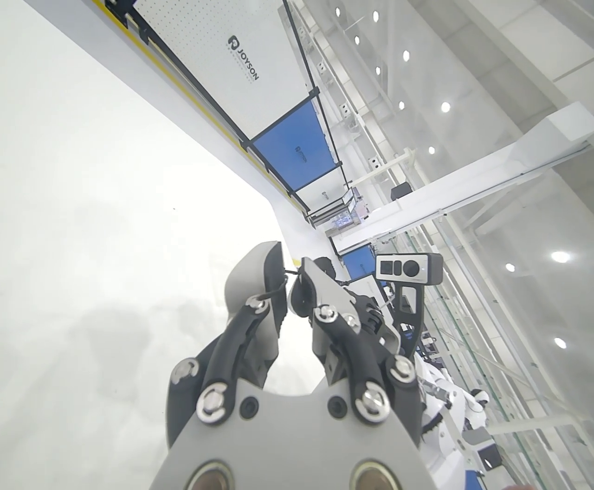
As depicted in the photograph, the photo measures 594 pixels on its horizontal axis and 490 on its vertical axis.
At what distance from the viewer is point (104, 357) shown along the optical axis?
17.9cm

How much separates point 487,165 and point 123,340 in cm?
329.3

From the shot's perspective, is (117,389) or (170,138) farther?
(170,138)

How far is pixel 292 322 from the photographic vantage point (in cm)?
55.5

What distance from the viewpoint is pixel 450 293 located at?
171.62 inches

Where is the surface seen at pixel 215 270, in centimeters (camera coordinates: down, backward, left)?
(2.7, -36.7, 12.3)

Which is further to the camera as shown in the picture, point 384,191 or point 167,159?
point 384,191

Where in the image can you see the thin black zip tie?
[273, 293]

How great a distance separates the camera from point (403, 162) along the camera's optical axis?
4078 mm

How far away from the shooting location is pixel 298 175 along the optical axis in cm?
309.6

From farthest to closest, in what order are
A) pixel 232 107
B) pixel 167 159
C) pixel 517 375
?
1. pixel 517 375
2. pixel 232 107
3. pixel 167 159

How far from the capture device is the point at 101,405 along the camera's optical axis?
0.16 metres

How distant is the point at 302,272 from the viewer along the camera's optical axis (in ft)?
0.38

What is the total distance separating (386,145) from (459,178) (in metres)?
2.31

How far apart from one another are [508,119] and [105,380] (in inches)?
144.26

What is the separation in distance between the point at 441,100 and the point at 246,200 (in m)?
3.98

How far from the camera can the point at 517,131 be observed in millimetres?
2166

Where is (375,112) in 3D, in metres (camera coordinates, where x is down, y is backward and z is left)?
(-2.933, -4.354, -1.809)
